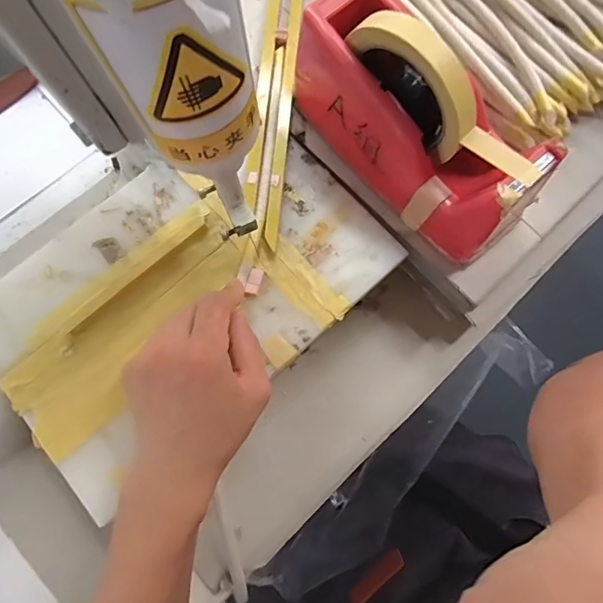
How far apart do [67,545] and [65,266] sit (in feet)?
0.719

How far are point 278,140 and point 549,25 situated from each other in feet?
0.760

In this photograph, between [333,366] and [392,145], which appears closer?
[392,145]

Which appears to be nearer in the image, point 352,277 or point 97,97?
point 97,97

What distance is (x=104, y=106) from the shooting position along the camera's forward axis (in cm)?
16.5

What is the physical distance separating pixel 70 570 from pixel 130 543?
12.2 centimetres

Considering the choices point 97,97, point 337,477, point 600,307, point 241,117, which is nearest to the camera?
point 97,97

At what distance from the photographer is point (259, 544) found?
0.362 metres

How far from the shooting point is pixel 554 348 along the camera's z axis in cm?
131.1

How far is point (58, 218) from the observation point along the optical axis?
424 mm

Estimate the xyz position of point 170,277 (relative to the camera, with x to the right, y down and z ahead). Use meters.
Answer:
(-0.103, -0.019, 0.344)

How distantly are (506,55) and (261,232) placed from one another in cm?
24.0

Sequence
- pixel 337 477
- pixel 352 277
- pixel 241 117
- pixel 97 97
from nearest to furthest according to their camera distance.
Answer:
pixel 97 97 < pixel 241 117 < pixel 352 277 < pixel 337 477

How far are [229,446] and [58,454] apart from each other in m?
0.132

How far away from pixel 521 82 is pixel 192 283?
0.301 metres

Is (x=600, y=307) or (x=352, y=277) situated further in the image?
(x=600, y=307)

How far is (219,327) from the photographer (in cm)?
27.6

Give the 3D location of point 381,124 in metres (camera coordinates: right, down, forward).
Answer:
(0.054, -0.119, 0.289)

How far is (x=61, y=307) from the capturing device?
1.106 feet

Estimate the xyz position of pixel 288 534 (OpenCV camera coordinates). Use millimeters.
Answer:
(-11, 192, 368)

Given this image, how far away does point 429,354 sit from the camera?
1.288 feet

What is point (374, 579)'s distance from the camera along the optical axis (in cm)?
43.3

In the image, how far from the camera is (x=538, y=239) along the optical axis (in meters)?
0.344
